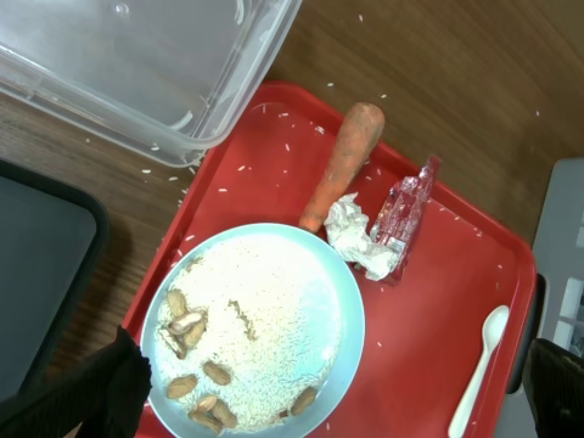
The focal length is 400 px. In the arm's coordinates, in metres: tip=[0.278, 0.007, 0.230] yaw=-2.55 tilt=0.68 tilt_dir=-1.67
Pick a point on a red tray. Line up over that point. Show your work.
Red tray: pixel (470, 274)
Going straight down, the gripper lands at: (195, 274)
Error right in the picture ≈ 0.298 m
Error up in the picture ≈ -0.010 m
Picture right, in the arm's axes = (cos(yaw), sin(yaw)) = (cos(-2.55), sin(-2.55)) = (-0.830, -0.558)
Picture up, in the arm's axes = (-sin(yaw), cos(yaw)) = (0.558, -0.830)
Move = error right · picture right + error up · picture up = 0.298 · (-0.830, -0.558) + (-0.010) · (0.558, -0.830) = (-0.253, -0.158) m
New position = tip + move = (0.278, 0.007) + (-0.253, -0.158) = (0.025, -0.151) m
Length of the move = √((-0.253)² + (-0.158)²) = 0.298 m
Already lined up (within 0.02 m)? 0.298 ≥ 0.02, so no
